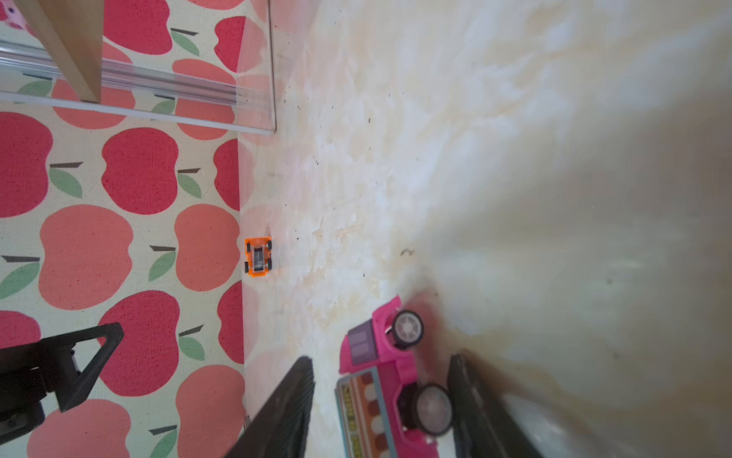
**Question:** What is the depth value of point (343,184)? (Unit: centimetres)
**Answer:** 17.5 cm

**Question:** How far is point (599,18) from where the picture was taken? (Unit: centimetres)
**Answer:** 5.7 cm

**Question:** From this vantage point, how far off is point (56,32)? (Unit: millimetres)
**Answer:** 184 mm

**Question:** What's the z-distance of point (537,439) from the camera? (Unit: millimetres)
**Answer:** 76 mm

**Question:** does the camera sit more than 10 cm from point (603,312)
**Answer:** no

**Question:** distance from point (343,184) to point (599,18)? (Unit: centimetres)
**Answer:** 13.6 cm

